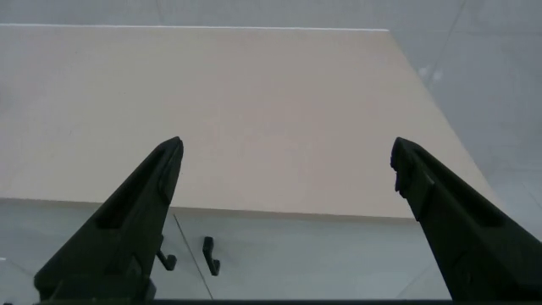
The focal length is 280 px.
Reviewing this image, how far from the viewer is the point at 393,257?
16.64 inches

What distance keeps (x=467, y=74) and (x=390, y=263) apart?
701mm

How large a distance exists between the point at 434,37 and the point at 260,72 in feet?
1.790

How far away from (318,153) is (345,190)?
0.229 ft

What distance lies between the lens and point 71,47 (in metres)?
0.659

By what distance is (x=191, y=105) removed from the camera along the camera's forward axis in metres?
0.483

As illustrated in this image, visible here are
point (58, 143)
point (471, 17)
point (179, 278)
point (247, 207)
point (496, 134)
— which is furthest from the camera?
point (496, 134)

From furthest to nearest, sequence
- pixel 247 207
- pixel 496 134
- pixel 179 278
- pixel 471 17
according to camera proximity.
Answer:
pixel 496 134, pixel 471 17, pixel 179 278, pixel 247 207

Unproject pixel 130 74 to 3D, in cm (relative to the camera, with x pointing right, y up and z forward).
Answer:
(-28.3, 16.1, 55.9)

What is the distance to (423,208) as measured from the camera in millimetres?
97

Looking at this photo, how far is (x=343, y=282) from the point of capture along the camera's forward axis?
0.519m

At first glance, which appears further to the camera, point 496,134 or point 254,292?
point 496,134

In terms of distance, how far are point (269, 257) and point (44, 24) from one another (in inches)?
34.17

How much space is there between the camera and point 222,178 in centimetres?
37.3

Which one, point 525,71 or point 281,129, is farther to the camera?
point 525,71

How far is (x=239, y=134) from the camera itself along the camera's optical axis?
1.416 feet

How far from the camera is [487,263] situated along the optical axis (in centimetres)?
6.7

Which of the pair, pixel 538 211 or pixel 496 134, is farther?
pixel 538 211

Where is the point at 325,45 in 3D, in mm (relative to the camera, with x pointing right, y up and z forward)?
(132, 253, 645)

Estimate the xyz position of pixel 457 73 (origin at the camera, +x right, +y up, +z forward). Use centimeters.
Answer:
(57.5, 24.3, 83.0)

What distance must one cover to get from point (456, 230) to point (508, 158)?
1.297 meters

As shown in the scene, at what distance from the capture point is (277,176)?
1.234 feet

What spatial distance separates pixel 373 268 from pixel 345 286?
0.101 metres
